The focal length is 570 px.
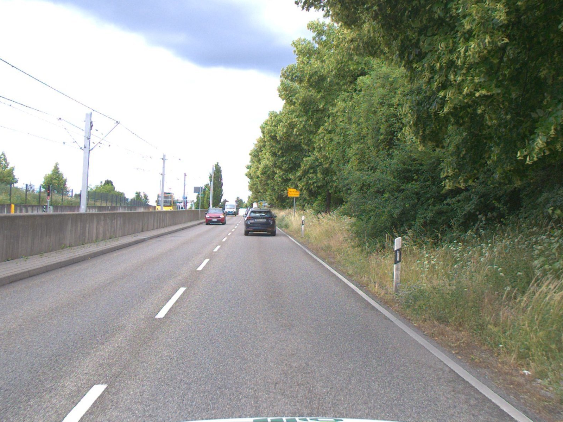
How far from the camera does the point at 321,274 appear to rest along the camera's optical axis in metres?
13.5

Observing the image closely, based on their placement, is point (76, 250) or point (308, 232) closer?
point (76, 250)

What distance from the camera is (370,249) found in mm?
15378

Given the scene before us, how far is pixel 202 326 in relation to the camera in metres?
7.40

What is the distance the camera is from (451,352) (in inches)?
253

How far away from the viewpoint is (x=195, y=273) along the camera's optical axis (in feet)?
43.8

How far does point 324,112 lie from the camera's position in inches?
886

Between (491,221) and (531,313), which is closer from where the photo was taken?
(531,313)

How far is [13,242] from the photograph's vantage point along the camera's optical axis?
1335 cm

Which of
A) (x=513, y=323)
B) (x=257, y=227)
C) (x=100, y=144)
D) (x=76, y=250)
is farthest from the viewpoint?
(x=100, y=144)

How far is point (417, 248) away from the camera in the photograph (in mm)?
13286

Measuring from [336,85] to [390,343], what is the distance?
15.8 m

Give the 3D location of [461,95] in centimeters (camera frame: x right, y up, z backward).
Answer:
(216, 133, -689)

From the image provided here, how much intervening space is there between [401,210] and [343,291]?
6.36m

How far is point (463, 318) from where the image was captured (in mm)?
7919

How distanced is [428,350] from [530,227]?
7.42 meters

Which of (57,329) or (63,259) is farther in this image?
(63,259)

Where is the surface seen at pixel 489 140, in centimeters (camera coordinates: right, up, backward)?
(329, 106, -905)

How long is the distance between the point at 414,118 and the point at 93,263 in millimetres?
10205

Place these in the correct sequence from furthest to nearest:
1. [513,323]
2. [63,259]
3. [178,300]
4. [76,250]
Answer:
[76,250], [63,259], [178,300], [513,323]

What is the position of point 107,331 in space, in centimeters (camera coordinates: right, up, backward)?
(-217, -143, -705)

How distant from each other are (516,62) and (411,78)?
157 cm

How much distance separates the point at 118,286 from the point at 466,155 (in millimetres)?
6818
